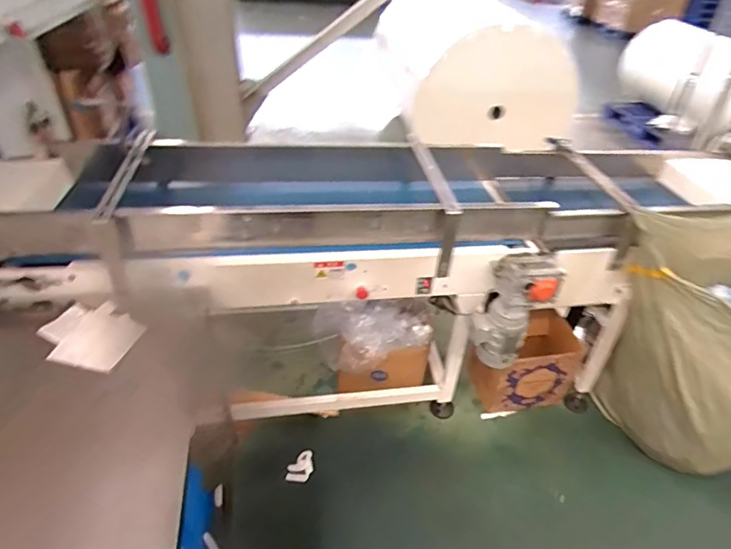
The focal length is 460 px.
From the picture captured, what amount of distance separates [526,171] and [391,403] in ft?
3.637

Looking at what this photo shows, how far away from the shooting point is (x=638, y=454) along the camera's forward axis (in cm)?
183.8

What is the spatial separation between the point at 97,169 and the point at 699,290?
203.4cm

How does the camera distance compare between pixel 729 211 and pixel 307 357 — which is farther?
pixel 307 357

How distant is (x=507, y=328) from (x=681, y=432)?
784 millimetres

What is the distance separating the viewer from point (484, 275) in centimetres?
147.4

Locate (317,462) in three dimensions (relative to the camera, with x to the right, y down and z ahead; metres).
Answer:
(-0.178, 0.708, 1.744)

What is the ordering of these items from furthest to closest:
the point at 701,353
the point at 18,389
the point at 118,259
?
the point at 701,353 > the point at 118,259 > the point at 18,389

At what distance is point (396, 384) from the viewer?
182.0 centimetres

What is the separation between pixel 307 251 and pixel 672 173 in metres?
1.634

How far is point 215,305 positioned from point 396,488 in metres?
1.030

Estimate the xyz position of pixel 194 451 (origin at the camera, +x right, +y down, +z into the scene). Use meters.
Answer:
(-0.548, 0.569, 1.513)

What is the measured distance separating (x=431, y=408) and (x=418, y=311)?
0.400m

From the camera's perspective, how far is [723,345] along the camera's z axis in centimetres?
136.8

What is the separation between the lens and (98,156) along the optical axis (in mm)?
1643

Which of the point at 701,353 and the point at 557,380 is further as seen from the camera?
the point at 557,380

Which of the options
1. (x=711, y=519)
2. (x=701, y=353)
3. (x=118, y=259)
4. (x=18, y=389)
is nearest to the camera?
(x=18, y=389)

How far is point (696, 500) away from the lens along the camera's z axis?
1.688 m

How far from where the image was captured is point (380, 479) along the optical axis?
5.877 ft

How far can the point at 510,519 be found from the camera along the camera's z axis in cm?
182.1

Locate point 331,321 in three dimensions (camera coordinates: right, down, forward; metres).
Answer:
(-0.136, 0.196, 1.909)

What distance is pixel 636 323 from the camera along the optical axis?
5.193 feet
